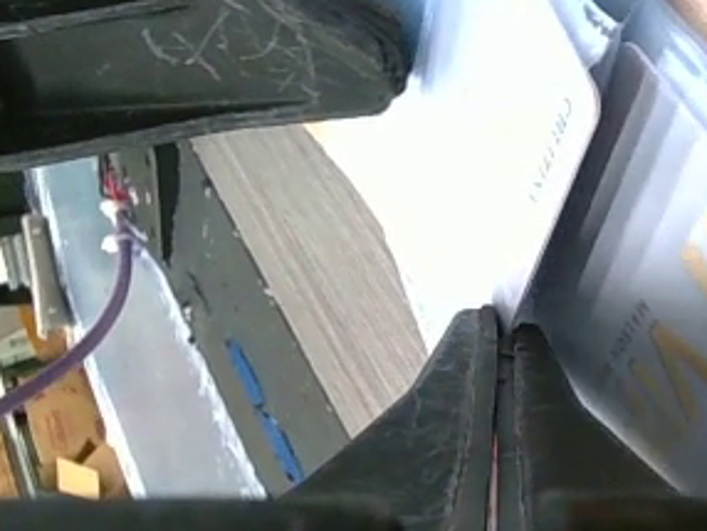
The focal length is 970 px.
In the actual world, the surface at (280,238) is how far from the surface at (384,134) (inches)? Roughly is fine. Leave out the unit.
4
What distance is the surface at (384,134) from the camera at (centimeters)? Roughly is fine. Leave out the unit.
19
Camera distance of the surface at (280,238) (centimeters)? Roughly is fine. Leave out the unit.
30
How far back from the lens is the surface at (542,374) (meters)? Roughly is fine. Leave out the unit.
0.11
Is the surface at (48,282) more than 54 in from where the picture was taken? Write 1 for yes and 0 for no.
0
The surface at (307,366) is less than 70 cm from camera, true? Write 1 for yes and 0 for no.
1
